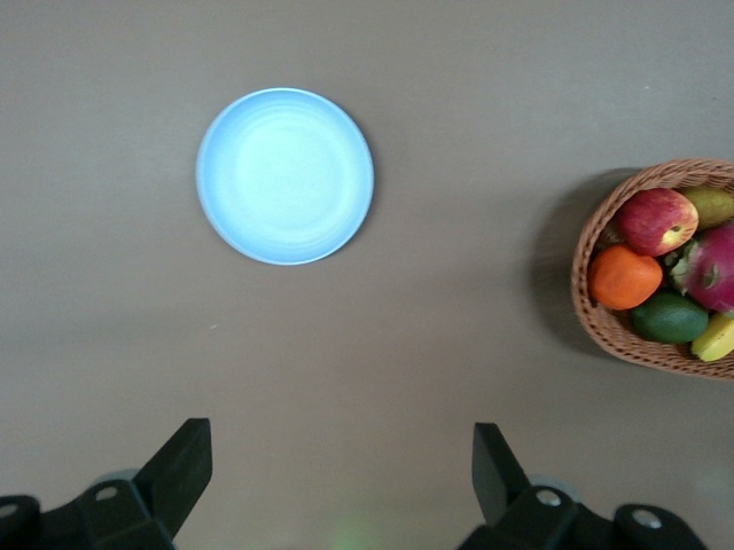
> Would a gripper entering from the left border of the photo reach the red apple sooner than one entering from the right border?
no
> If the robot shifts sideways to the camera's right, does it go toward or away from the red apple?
toward
